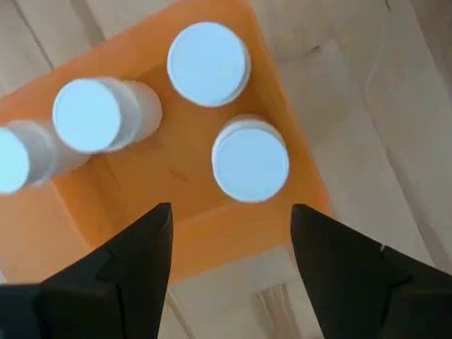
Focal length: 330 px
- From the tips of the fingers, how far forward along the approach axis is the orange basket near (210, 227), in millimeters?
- approx. 112 mm
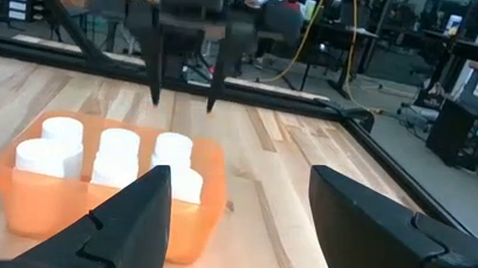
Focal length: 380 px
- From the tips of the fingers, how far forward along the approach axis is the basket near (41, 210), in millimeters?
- approx. 158 mm
